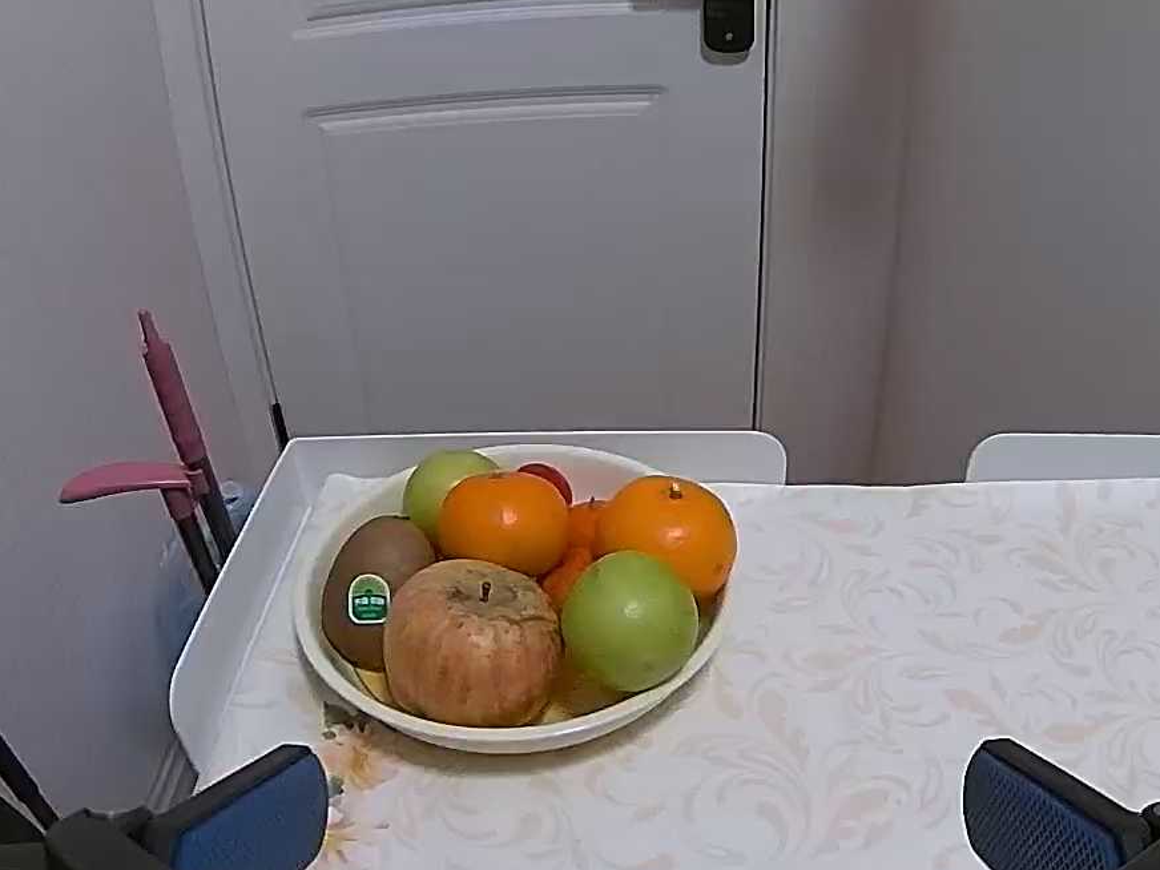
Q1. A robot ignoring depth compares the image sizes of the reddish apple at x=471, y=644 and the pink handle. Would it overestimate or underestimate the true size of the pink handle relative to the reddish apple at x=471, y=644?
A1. underestimate

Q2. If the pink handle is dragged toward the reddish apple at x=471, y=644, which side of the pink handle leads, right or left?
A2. right

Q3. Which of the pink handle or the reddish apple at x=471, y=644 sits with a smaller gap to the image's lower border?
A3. the reddish apple

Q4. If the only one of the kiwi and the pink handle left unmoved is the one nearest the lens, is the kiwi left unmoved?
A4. yes

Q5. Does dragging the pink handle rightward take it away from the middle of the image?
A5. no

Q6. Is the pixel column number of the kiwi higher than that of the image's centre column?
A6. no

